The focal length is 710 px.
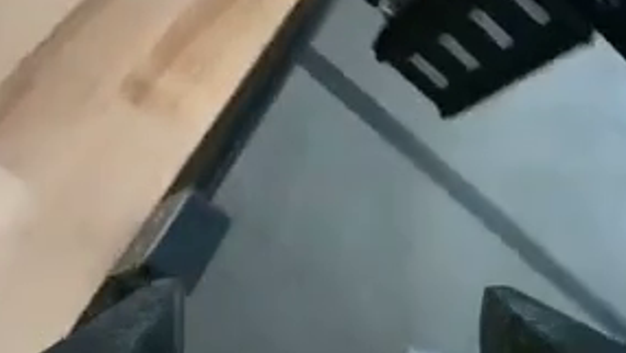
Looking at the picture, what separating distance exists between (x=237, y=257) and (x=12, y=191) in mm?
1090

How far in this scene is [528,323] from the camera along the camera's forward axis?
0.299ft

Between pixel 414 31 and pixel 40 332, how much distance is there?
0.508 m

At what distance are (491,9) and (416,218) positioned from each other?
1.069 meters

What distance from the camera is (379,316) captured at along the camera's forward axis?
1.534 m

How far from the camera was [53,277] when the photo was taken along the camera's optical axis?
320 mm

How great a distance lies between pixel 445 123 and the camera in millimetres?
1850

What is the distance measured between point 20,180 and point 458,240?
1503mm

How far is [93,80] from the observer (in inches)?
14.33

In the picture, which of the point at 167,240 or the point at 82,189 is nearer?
the point at 167,240

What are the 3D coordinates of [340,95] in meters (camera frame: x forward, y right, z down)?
(1.690, 0.062, -0.190)

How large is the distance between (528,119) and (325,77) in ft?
2.265

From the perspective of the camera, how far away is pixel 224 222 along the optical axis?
1.034 ft

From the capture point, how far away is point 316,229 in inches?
59.93

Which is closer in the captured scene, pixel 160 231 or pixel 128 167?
pixel 160 231

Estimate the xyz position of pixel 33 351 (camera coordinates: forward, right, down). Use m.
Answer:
(0.304, -0.123, 0.077)

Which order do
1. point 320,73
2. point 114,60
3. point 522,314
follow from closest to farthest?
1. point 522,314
2. point 114,60
3. point 320,73

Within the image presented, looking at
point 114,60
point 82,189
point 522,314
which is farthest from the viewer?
point 114,60

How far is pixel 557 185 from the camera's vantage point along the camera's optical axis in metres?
2.016

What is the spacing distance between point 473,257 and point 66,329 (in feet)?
4.998

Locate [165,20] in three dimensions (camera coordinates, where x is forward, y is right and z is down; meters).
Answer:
(0.401, -0.084, -0.088)

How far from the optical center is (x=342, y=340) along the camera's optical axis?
1.465 metres

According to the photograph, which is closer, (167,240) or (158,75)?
(167,240)
